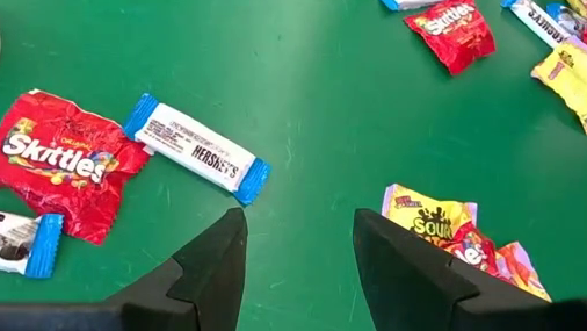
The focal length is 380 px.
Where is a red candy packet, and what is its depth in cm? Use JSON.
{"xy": [60, 155], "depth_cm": 21.5}
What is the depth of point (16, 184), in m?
0.204
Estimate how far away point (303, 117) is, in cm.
27.7
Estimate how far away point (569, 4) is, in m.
0.419
